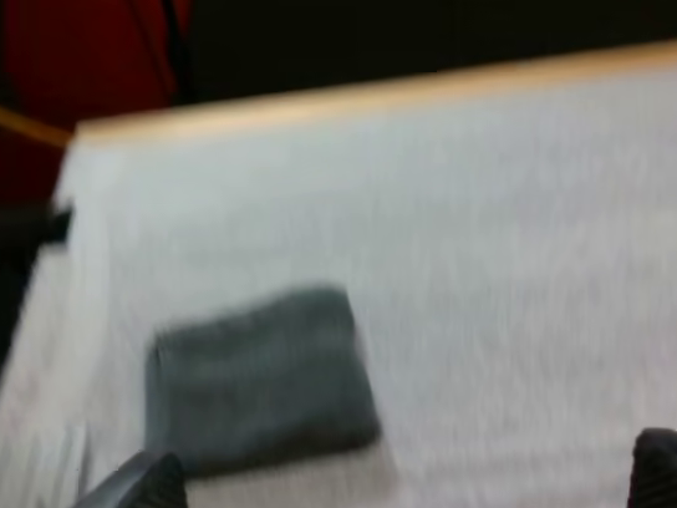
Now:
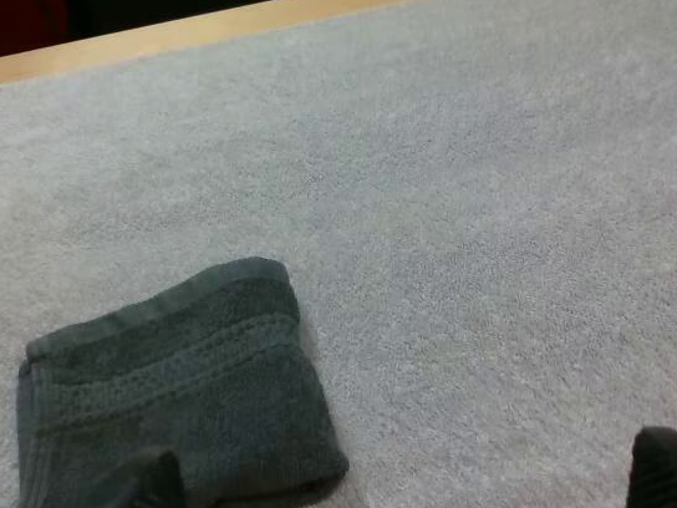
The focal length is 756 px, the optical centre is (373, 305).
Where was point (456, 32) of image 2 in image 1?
[496, 125]
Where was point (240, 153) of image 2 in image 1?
[318, 207]
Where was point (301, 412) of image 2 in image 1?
[352, 390]
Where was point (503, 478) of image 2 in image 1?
[496, 449]
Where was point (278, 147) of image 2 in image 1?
[347, 204]
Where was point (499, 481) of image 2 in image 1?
[493, 451]
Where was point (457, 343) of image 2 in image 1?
[472, 356]
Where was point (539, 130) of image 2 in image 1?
[553, 204]
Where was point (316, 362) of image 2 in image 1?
[365, 361]
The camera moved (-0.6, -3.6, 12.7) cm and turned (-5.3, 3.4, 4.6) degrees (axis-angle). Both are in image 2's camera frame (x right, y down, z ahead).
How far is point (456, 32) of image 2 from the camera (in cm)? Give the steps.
Match in image 1: (496, 125)
Lens distortion: small
Without the rotation = (496, 125) rotated by (5.3, -3.4, -4.6) degrees = (435, 43)
Parallax in x = 435 - 456 = -21 px
Pixels from centre = 435 - 373 = 62 px
Depth = (focal length * move right - pixels from centre * move ahead) / parallax = (756 * (-0.6) - 62 * 12.7) / (-21) = (-453.6 - 787.4) / (-21) = -1241 / (-21) = 59.1 cm
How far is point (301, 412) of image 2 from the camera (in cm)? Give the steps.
Match in image 1: (352, 390)
Lens distortion: small
Without the rotation = (352, 390) rotated by (5.3, -3.4, -4.6) degrees = (311, 323)
Parallax in y = 323 - 412 = -89 px
Pixels from centre = 323 - 305 = 18 px
Depth = (focal length * move down - pixels from centre * move ahead) / parallax = (756 * (-3.6) - 18 * 12.7) / (-89) = (-2721.6 - 228.6) / (-89) = -2950.2 / (-89) = 33.1 cm
